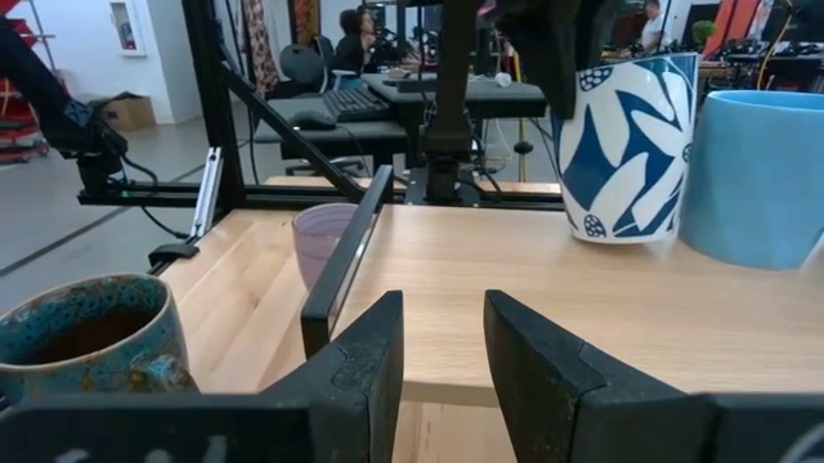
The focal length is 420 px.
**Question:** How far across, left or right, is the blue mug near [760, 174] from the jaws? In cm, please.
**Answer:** Right by 20 cm.

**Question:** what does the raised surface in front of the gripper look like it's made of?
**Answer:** it looks like it's made of light-coloured wood.

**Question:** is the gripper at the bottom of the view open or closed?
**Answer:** it's open

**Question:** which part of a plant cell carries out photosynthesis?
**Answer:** the chloroplast

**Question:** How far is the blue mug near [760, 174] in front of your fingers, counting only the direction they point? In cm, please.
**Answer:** 14 cm.

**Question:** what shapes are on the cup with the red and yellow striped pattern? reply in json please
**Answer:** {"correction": "no cup has red and yellow stripes; the patterned one is blue and white", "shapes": "leaf or petal shapes"}

